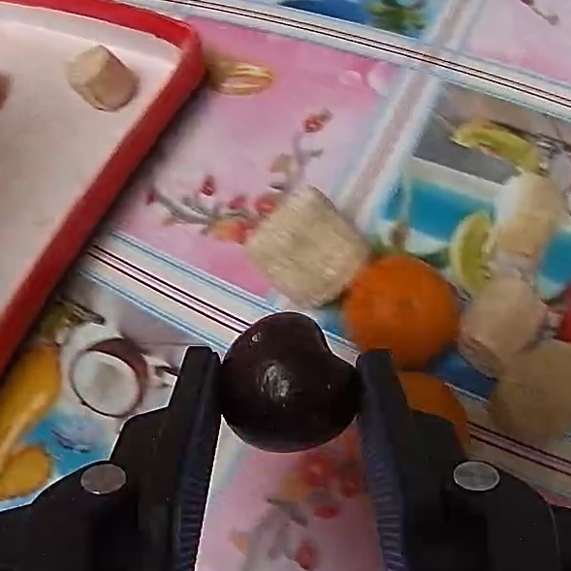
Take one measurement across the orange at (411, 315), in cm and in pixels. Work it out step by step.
Physical size: about 3.7 cm
Edges: (350, 285), (454, 337)
Apparent size = sqrt((454 - 350)^2 + (337 - 285)^2) = 116 px
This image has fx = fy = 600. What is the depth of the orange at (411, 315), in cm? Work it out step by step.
Distance from the camera = focal length * physical size / apparent size = 600 * 3.7 / 116 = 19.1 cm
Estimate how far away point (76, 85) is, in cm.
26.2
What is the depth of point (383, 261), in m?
0.189
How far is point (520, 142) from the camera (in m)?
0.235
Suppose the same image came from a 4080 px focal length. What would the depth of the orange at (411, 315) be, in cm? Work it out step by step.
Distance from the camera = focal length * physical size / apparent size = 4080 * 3.7 / 116 = 130.1 cm
